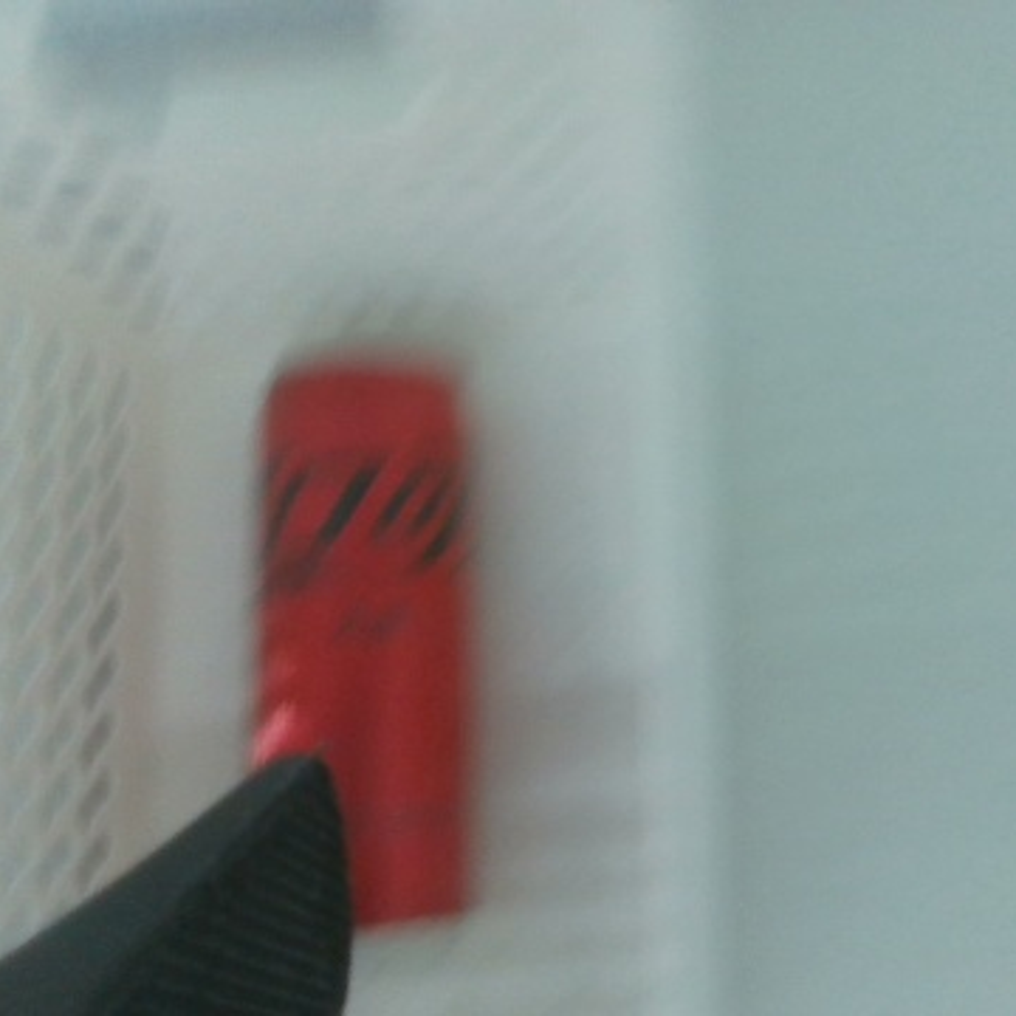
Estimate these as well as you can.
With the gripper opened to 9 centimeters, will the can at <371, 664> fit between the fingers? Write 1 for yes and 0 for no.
1
